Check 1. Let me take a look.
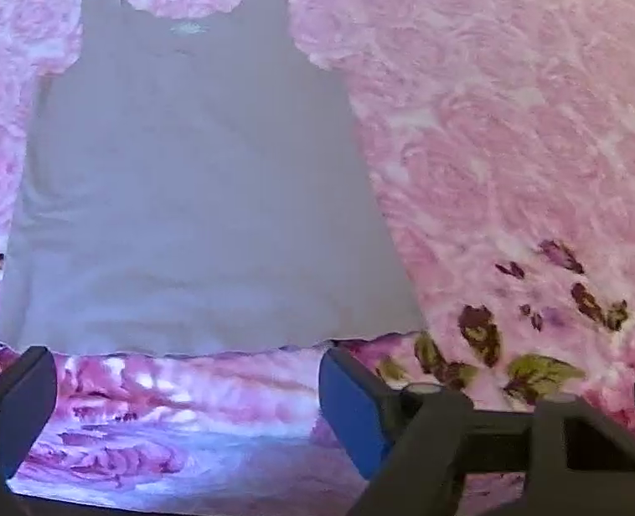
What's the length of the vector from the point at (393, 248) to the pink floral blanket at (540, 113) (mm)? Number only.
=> 309
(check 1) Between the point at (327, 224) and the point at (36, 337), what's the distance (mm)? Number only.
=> 294
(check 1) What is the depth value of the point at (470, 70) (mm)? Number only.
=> 770
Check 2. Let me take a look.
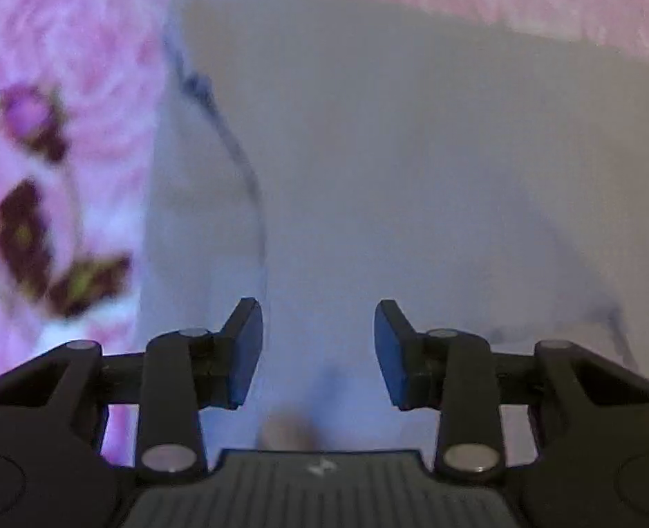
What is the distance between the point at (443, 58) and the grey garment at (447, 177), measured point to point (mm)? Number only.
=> 78
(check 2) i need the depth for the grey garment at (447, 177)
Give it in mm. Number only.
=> 253
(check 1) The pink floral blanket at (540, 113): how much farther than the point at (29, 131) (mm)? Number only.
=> 137
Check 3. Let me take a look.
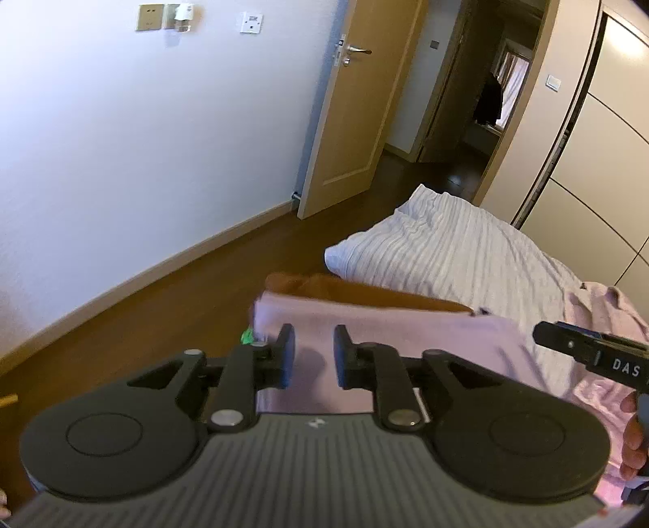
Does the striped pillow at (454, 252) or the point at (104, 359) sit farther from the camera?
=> point at (104, 359)
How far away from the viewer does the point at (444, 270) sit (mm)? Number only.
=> 593
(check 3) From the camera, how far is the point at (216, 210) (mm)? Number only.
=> 1355
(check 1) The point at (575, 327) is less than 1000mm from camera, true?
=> Yes.
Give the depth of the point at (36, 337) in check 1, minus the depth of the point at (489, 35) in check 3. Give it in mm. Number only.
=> -2111
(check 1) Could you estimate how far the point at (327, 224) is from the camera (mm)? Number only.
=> 606
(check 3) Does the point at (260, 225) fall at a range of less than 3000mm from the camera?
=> Yes.
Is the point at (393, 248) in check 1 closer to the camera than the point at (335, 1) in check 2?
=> No.
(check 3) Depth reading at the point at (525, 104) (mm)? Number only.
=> 1390
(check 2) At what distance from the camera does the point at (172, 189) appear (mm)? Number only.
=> 219
